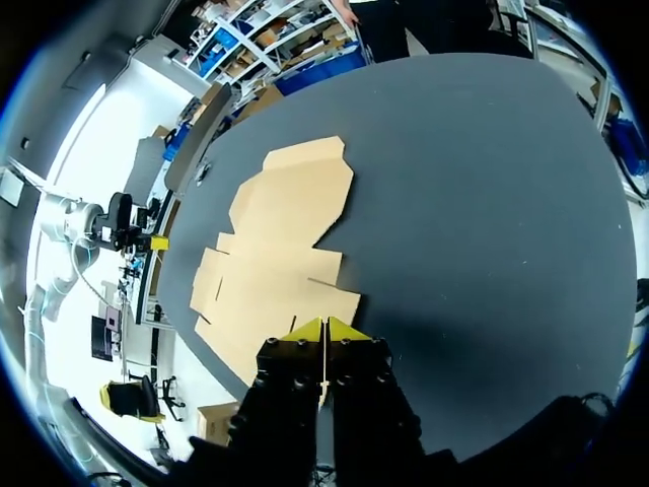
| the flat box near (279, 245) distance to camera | 301 millimeters |
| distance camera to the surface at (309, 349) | 78 millimeters |
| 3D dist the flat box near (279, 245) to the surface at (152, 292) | 1506 millimeters |
